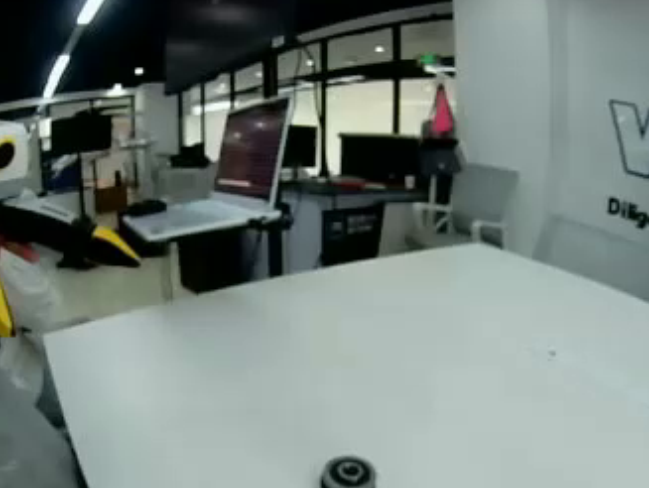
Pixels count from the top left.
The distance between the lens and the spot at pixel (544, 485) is 292 millimetres.
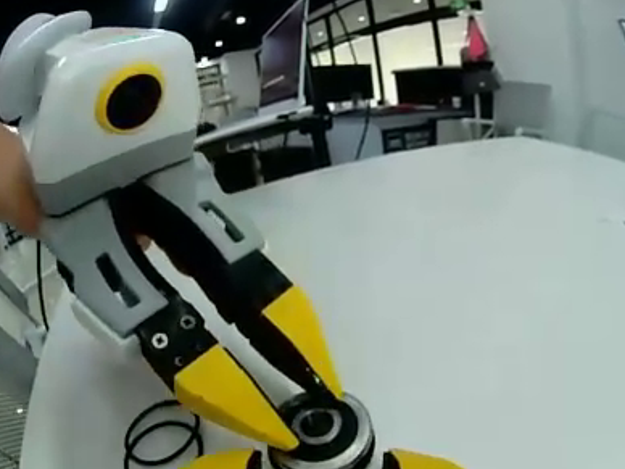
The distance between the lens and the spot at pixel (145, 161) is 128 millimetres.
